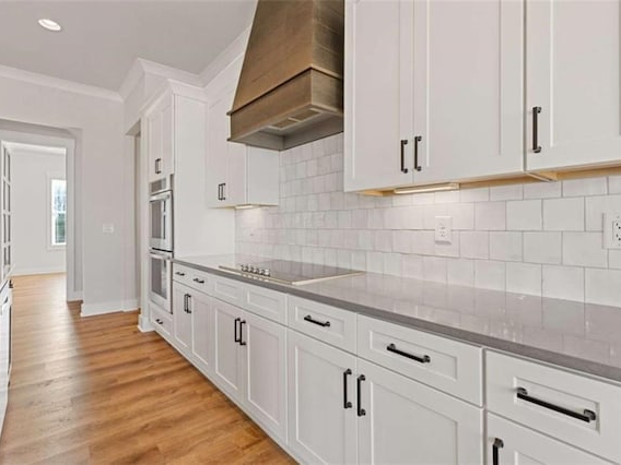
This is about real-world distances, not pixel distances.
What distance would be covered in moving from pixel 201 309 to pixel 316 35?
6.29 ft

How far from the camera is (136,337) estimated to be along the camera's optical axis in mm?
3568

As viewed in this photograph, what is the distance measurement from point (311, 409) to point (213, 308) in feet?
3.49

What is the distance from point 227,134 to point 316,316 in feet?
6.67

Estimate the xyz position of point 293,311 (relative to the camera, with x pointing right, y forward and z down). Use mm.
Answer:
(-80, 1605, 372)

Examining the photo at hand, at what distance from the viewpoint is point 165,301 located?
3190mm

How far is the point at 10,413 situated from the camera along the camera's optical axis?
2.14m

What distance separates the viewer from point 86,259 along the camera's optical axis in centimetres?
452

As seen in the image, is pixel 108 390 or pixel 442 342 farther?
pixel 108 390

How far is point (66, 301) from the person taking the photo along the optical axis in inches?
207

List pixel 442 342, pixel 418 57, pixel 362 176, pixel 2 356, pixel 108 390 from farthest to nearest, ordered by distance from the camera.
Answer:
1. pixel 108 390
2. pixel 2 356
3. pixel 362 176
4. pixel 418 57
5. pixel 442 342

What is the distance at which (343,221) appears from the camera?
217 centimetres

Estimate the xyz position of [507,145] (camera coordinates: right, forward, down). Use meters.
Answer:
(0.64, 1.10, -0.28)

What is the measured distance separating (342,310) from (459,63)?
3.30ft

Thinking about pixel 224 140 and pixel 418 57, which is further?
pixel 224 140

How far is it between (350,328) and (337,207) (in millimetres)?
1047

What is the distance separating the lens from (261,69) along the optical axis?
2.04 meters

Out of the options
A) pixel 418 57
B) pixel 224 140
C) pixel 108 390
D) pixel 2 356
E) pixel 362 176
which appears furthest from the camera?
pixel 224 140

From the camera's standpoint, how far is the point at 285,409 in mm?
1653

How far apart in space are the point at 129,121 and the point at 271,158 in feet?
8.96

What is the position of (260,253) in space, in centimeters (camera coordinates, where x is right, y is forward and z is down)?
(-44, 300, 19)

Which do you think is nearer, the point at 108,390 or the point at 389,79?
the point at 389,79

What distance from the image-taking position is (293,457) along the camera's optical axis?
167cm
